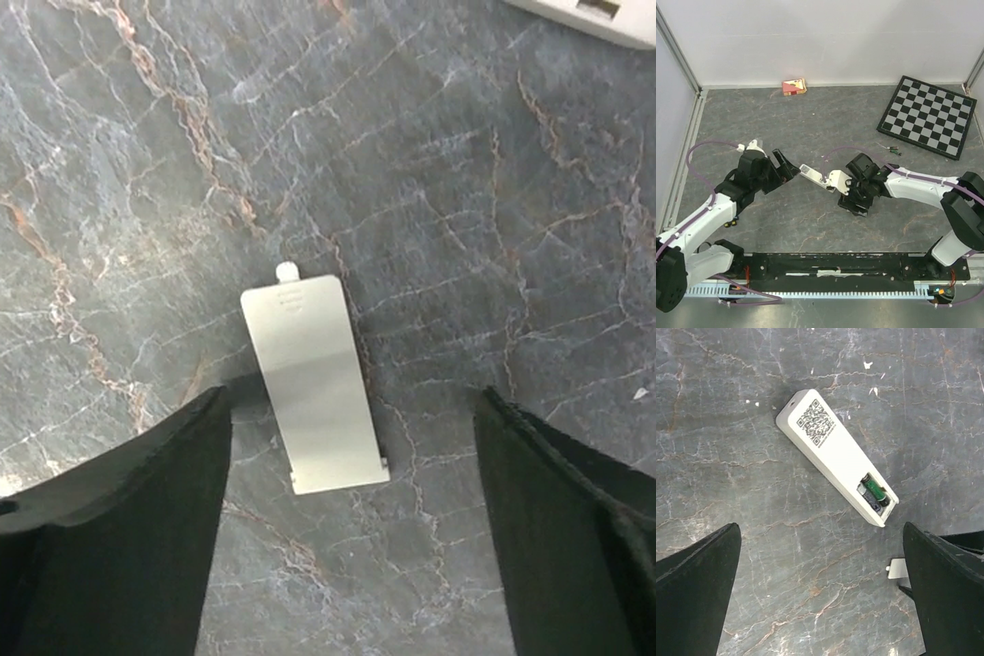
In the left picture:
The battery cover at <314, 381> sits 11 millimeters from the gripper's fingertips.
